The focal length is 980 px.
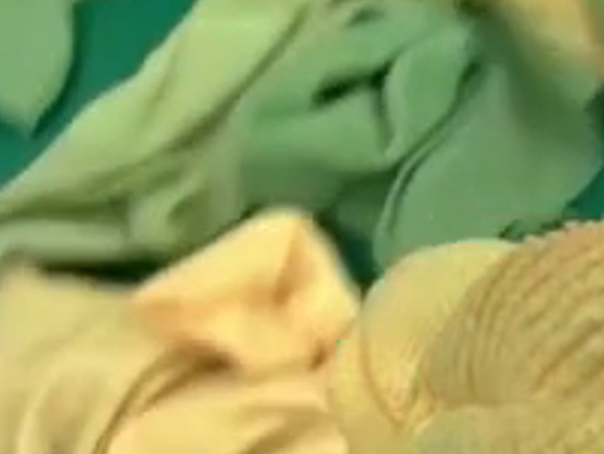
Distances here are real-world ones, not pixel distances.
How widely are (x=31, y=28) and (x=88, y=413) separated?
0.212 meters

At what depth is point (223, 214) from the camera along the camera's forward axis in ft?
1.406

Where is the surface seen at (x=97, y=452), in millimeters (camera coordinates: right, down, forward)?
(-72, 81, 356)

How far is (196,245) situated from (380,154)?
0.088 metres

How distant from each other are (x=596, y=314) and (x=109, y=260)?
356mm

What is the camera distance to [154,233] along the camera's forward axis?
0.411 metres

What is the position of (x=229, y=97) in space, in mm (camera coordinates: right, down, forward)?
(-30, -58, 457)

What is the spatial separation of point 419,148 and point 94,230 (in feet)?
0.442

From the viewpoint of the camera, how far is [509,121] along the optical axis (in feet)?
1.406

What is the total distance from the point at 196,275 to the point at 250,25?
0.166 metres

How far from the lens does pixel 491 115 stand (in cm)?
42.0

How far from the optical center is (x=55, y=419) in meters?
0.356

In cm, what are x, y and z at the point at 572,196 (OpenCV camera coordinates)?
(12.2, -1.4, 42.7)

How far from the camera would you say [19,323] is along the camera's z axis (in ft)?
1.223

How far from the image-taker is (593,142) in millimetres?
440

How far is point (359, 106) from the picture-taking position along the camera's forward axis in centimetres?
39.8

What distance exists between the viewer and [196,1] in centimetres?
51.4
